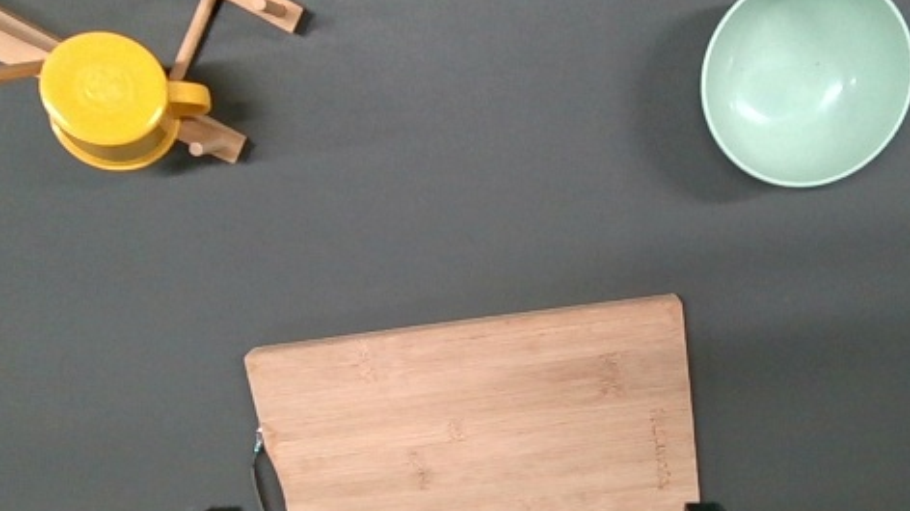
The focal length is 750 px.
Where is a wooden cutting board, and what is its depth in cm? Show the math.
Location: (494, 459)
Edge pixels: (282, 486), (693, 435)
Size in pixels = √((693 - 282)² + (486 - 435)²) = 414 px
Physical size ≈ 32.5 cm
Distance from the camera = focal length × physical size / size in pixels = 750 × 32.5 / 414 = 58.9 cm
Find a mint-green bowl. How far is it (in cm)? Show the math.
Location: (810, 58)
Edge pixels: (735, 4), (880, 149)
Size in pixels = √((880 - 735)² + (149 - 4)²) = 205 px
Physical size ≈ 13.3 cm
Distance from the camera = focal length × physical size / size in pixels = 750 × 13.3 / 205 = 48.7 cm
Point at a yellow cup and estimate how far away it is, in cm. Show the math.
Location: (112, 103)
Edge pixels: (45, 59), (173, 143)
Size in pixels = √((173 - 45)² + (143 - 59)²) = 153 px
Physical size ≈ 8.9 cm
Distance from the camera = focal length × physical size / size in pixels = 750 × 8.9 / 153 = 43.6 cm
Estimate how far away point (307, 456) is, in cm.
58.4
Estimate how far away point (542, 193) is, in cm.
54.6
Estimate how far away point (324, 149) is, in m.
0.541
